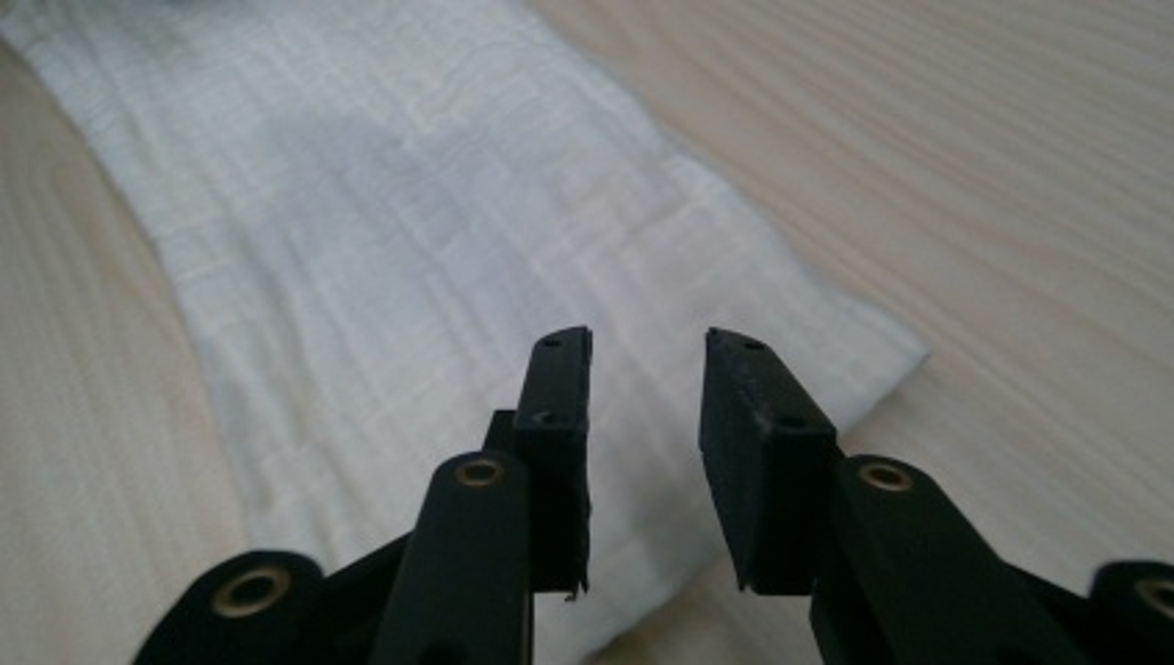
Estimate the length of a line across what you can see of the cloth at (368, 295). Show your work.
Physical span ≈ 16.1 cm
Opposite edges: (231, 458), (575, 53)
Span in the image = √((575 - 231)² + (458 - 53)²) = 531 px
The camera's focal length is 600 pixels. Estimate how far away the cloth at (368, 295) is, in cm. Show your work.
Depth = focal length · physical span / span in the image = 600 · 16.1 / 531 = 18.2 cm
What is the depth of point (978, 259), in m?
0.158
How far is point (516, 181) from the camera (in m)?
0.180
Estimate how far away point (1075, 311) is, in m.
0.149
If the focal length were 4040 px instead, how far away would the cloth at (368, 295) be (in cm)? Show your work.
Depth = focal length · physical span / span in the image = 4040 · 16.1 / 531 = 122.5 cm
